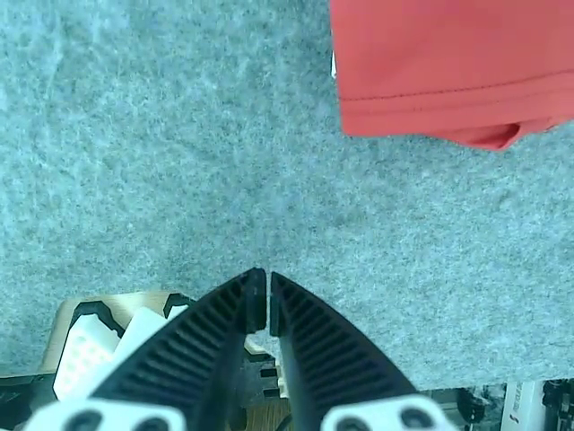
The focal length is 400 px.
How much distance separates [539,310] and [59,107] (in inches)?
11.72

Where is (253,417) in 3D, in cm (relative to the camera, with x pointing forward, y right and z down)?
(28.0, -2.9, 13.9)

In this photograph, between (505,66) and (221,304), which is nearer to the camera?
(221,304)

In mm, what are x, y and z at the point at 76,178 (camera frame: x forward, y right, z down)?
(214, -115, -20)

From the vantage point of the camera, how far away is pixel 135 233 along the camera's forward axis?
226 mm

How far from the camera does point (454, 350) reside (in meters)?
0.266

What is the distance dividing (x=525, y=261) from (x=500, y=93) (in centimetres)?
12.6

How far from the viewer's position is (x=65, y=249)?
0.752 feet

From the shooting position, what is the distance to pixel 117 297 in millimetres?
246

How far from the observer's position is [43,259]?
231mm

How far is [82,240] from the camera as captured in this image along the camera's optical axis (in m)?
0.227

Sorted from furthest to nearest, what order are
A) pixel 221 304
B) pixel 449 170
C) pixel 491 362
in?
1. pixel 491 362
2. pixel 449 170
3. pixel 221 304

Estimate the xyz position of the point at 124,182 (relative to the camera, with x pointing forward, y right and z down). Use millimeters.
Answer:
(215, -91, -18)

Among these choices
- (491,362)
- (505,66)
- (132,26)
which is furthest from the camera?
(491,362)

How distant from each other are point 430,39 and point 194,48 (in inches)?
4.19

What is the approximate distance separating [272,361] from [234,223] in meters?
0.099

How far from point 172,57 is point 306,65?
0.209ft

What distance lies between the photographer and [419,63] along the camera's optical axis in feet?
0.528

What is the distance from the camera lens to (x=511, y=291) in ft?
0.819

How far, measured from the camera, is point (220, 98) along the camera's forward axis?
0.657 ft

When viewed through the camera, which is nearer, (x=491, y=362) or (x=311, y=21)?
(x=311, y=21)

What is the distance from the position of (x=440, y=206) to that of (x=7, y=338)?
275 millimetres

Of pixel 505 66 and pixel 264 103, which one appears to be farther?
pixel 264 103
